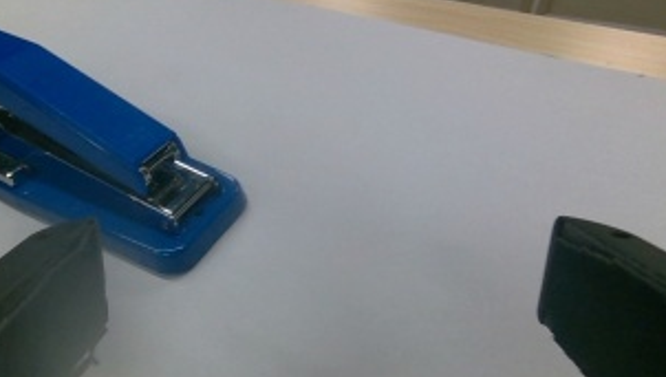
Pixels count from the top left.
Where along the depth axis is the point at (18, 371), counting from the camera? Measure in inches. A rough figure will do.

2 inches

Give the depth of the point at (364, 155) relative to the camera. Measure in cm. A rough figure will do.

22 centimetres

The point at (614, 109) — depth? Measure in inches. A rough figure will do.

10 inches

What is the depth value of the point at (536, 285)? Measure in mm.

171 millimetres

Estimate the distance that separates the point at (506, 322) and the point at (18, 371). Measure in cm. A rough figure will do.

14 centimetres

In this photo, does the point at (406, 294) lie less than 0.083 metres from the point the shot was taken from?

no

